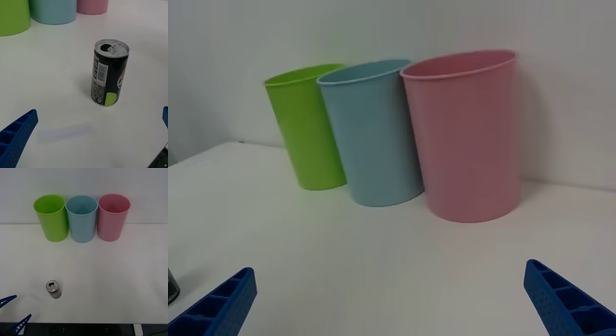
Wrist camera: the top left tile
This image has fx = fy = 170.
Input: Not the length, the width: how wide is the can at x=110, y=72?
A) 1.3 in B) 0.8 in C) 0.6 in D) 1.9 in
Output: D
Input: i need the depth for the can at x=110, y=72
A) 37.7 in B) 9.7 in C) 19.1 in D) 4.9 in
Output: B
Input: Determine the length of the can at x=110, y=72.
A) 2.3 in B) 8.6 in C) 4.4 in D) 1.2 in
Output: C
